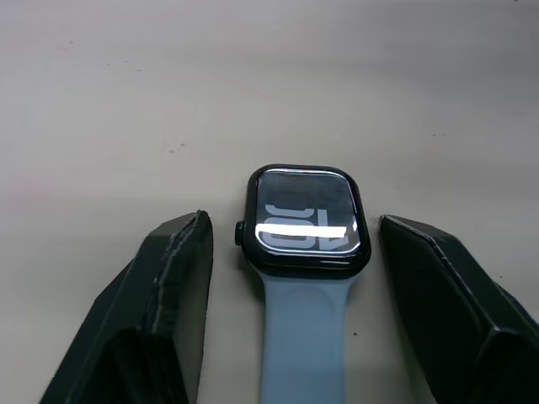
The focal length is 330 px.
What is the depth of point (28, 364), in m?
0.077
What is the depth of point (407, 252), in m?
0.085
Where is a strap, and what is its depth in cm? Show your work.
Pixel: (304, 338)
Opposite edges: (264, 338), (343, 338)
Size in the image = 343 - 264 = 79 px
True size: about 1.9 cm
Distance = focal length * true size / size in the image = 330 * 1.9 / 79 = 7.9 cm
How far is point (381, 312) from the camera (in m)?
0.090
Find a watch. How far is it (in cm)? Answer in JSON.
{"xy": [301, 233], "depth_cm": 8.8}
